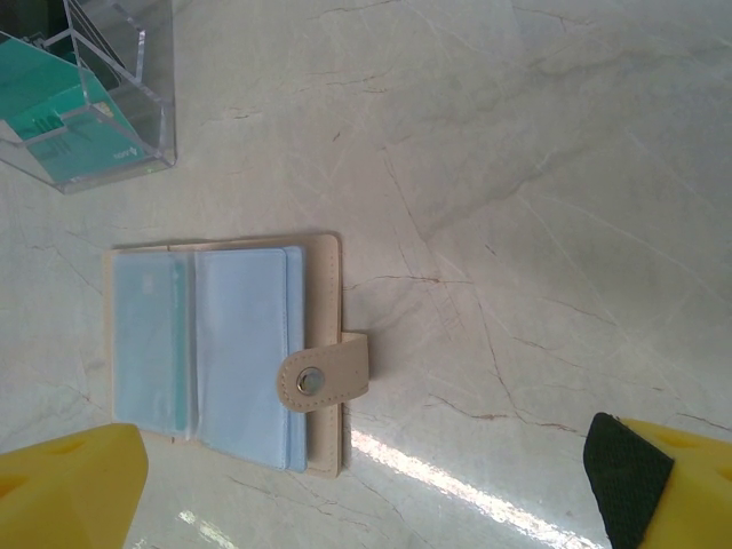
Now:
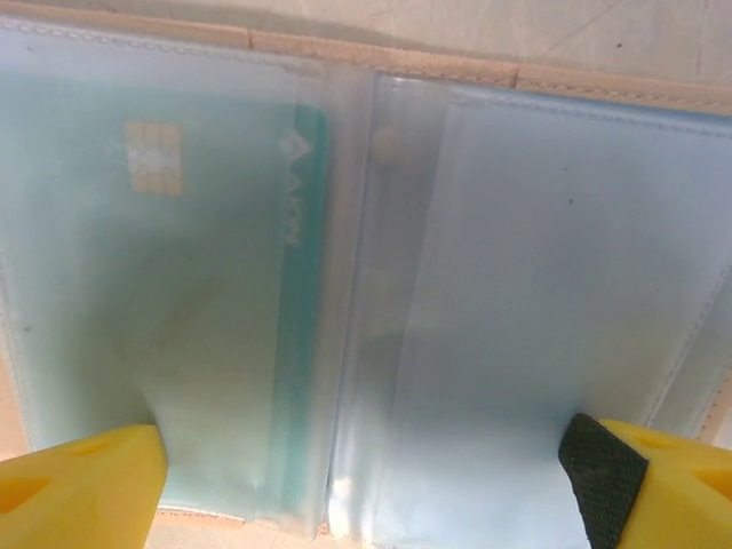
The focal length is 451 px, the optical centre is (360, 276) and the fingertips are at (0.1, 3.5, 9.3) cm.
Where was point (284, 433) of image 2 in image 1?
[175, 384]
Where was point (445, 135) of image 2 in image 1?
[210, 266]
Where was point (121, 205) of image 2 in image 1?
[139, 302]
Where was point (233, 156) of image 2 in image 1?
[162, 281]
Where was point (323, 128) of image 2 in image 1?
[181, 269]
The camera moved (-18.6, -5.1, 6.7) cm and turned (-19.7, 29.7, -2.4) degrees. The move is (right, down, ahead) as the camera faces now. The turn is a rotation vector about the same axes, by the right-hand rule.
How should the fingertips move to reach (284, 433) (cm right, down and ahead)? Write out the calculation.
In image 1: (175, 384)
Lens distortion: small
With the camera's turn undone = (175, 384) rotated by (19.7, -29.7, 2.4) degrees = (-209, 218)
Shift in x = -209 − 284 = -493 px
Pixels from centre = -209 − 360 = -569 px
Depth = (focal length × move right − pixels from centre × move ahead) ÷ shift = (451 × (-18.6) − (-569) × 6.7) ÷ (-493) = (-8388.6 − (-3812.3)) ÷ (-493) = -4576.3 ÷ (-493) = 9.3 cm
Right of the camera = (x − centre x) × depth ÷ focal length = (284 − 360) × 9.3 ÷ 451 = -1.6 cm
Down from the camera = (y − centre y) × depth ÷ focal length = (433 − 276) × 9.3 ÷ 451 = 3.2 cm
From the fingertips = (right, down, depth) − fingertips = (-1.6, 3.2, 9.3) − (0.1, 3.5, 9.3) = (-1.7, -0.3, 0.0) cm
Would closing now pinch that exact spot? yes
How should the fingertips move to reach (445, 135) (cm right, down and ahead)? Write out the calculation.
In image 1: (210, 266)
Lens distortion: small
With the camera's turn undone = (210, 266) rotated by (19.7, -29.7, 2.4) degrees = (-177, 39)
Shift in x = -177 − 445 = -622 px
Pixels from centre = -177 − 360 = -537 px
Depth = (focal length × move right − pixels from centre × move ahead) ÷ shift = (451 × (-18.6) − (-537) × 6.7) ÷ (-622) = (-8388.6 − (-3597.9)) ÷ (-622) = -4790.7 ÷ (-622) = 7.7 cm
Right of the camera = (x − centre x) × depth ÷ focal length = (445 − 360) × 7.7 ÷ 451 = 1.5 cm
Down from the camera = (y − centre y) × depth ÷ focal length = (135 − 276) × 7.7 ÷ 451 = -2.4 cm
From the fingertips = (right, down, depth) − fingertips = (1.5, -2.4, 7.7) − (0.1, 3.5, 9.3) = (1.4, -5.9, -1.6) cm
Would closing now pinch that exact spot? no
